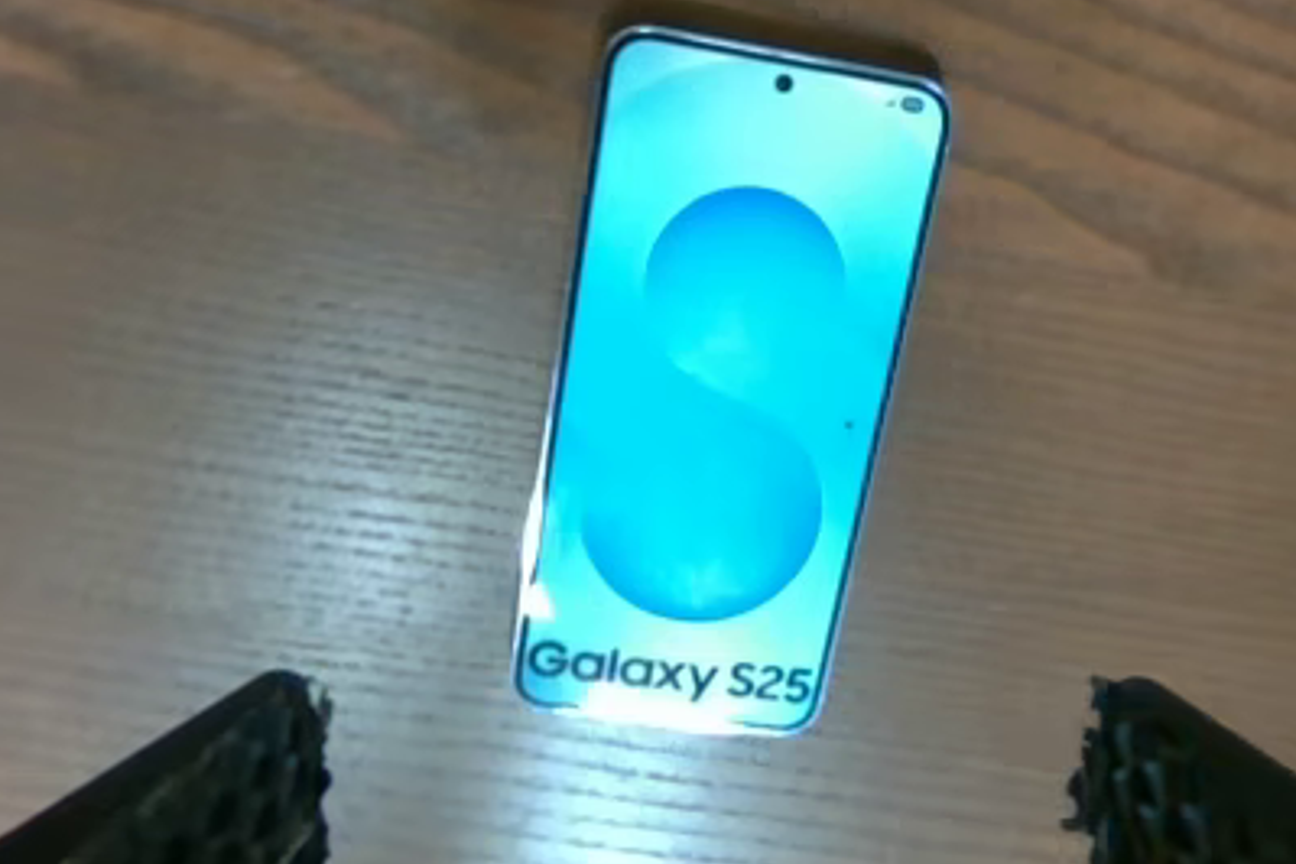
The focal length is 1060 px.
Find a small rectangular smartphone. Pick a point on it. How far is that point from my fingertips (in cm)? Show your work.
Where the fingertips would meet: at (689, 739), depth ≈ 9.5 cm
Small rectangular smartphone: at (768, 141), depth ≈ 20.5 cm
Ahead = object depth - fingertip depth = 20.5 - 9.5 = 11.0 cm
Right of the fingertips ≈ 1.4 cm
Down from the fingertips ≈ -7.7 cm
Straight-line distance = sqrt(ahead^2 + right^2 + down^2) = sqrt(11.0^2 + 1.4^2 + (-7.7)^2) = 13.5 cm
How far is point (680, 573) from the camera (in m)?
0.227
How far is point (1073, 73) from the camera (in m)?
0.219
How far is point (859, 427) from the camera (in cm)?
22.3
